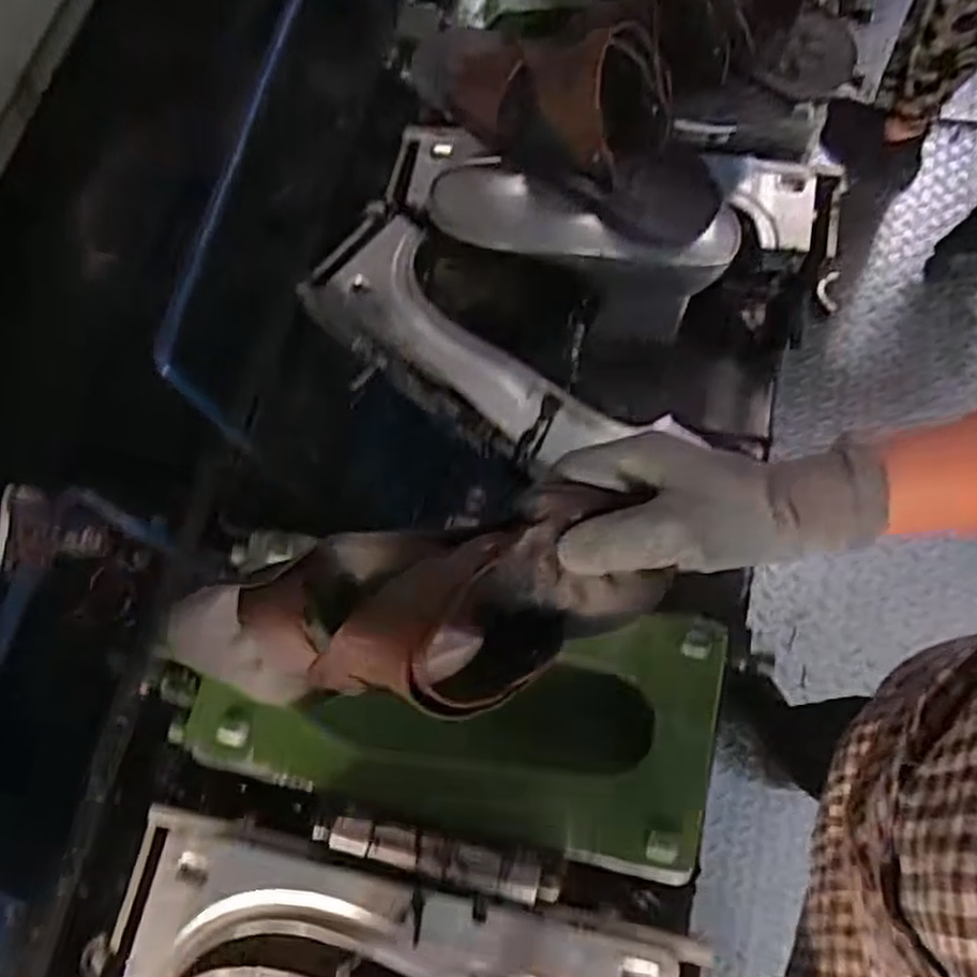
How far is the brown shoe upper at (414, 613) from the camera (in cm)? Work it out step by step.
Edges: (208, 680), (661, 574)
Actual size ≈ 24.8 cm
Size in the image = √((661 − 208)² + (680 − 574)²) = 465 px
Focal length ≈ 790 px
Distance = focal length × actual size / size in the image = 790 × 24.8 / 465 = 42.1 cm
